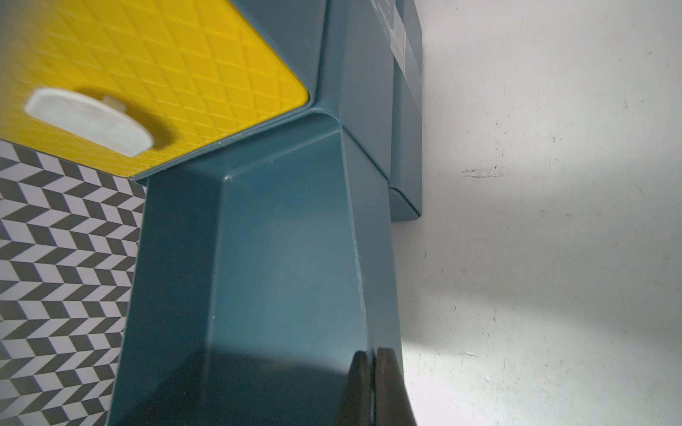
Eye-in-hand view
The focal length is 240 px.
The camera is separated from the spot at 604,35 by 19 cm.
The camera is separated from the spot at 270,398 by 16 cm.
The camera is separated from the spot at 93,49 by 7 cm.
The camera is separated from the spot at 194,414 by 17 cm.
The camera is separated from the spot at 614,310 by 15 cm.
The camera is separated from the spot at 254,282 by 19 cm.
